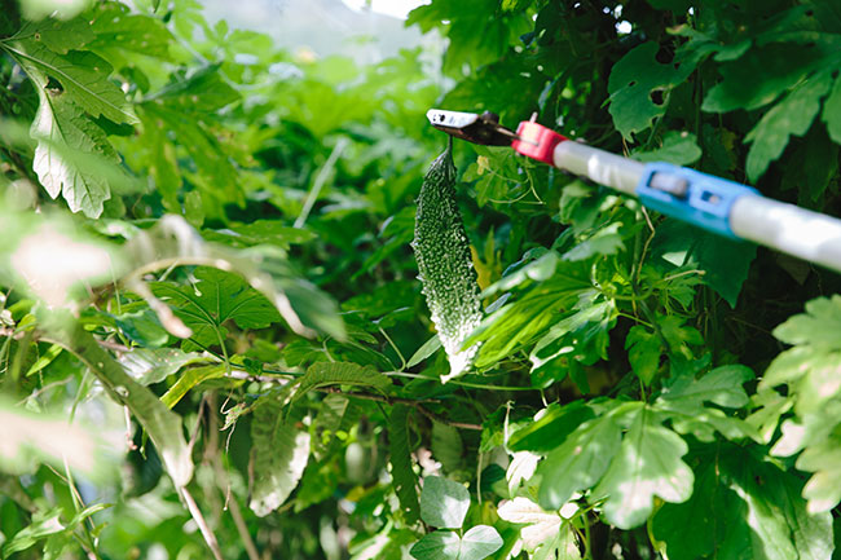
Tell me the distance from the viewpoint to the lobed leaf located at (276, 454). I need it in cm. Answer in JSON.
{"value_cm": 105.5}
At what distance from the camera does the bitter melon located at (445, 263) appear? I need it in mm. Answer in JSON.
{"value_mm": 868}
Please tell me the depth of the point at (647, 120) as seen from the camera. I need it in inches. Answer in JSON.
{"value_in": 33.3}
